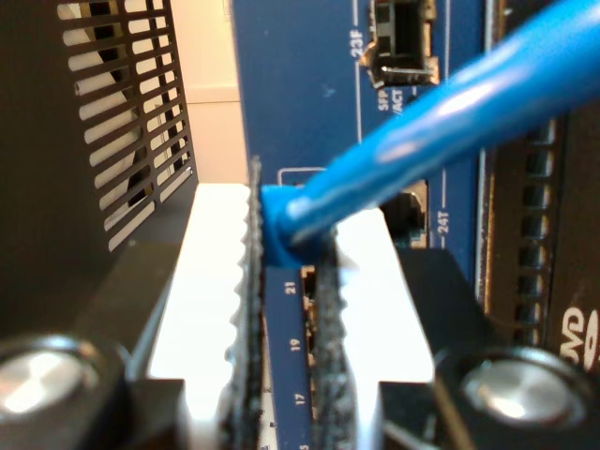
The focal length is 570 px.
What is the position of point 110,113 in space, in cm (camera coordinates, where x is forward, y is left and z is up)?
(39.6, 13.6, 7.5)

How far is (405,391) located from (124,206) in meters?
0.38

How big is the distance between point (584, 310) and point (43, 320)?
290 millimetres

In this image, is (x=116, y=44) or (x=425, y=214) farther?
(x=116, y=44)

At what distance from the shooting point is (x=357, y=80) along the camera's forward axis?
0.11 m

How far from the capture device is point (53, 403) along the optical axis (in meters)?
0.06

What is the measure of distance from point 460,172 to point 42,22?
0.959 ft

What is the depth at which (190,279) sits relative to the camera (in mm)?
85

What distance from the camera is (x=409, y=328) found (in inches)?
3.00

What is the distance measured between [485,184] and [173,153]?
0.44m

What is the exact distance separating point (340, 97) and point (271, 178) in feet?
0.07

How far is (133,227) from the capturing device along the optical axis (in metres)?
0.43

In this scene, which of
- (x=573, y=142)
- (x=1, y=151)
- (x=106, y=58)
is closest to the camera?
(x=573, y=142)

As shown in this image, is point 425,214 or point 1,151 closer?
point 425,214

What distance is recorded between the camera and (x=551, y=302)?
0.11 m

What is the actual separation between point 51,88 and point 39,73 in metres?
0.01

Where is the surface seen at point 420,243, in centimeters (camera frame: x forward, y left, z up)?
(12.1, -2.4, -0.4)

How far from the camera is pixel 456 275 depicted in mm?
90

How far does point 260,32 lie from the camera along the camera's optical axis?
0.346ft

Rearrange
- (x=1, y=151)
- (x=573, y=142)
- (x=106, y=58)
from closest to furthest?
1. (x=573, y=142)
2. (x=1, y=151)
3. (x=106, y=58)

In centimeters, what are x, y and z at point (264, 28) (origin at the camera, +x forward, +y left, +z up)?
(10.5, 0.8, 3.6)

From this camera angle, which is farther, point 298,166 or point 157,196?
point 157,196

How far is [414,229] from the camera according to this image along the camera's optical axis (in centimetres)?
12.0
